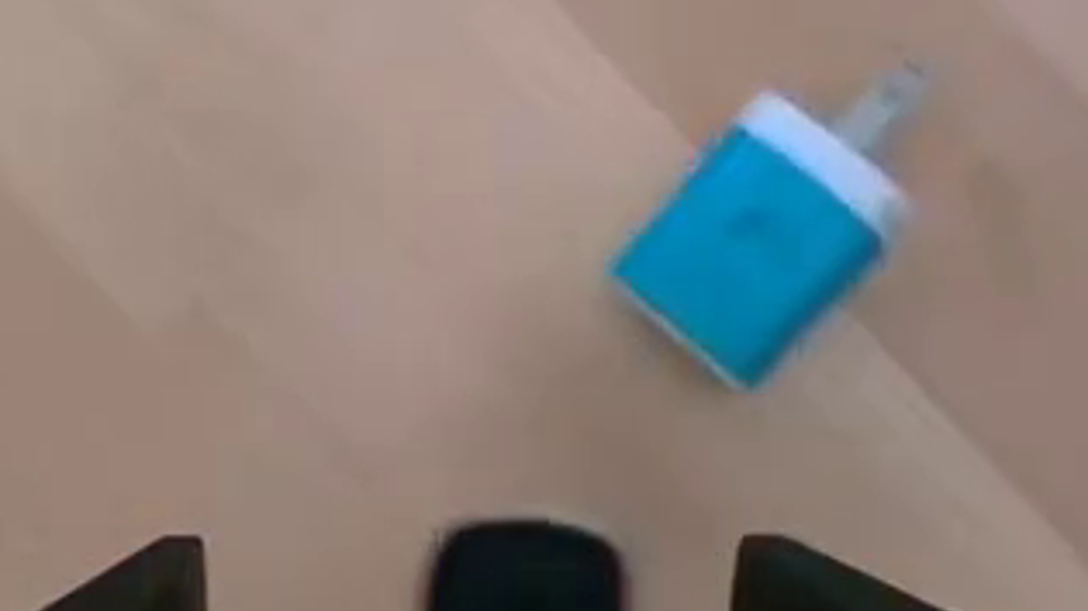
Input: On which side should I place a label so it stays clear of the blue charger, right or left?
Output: left
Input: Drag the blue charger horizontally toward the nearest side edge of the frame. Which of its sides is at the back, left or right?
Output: left
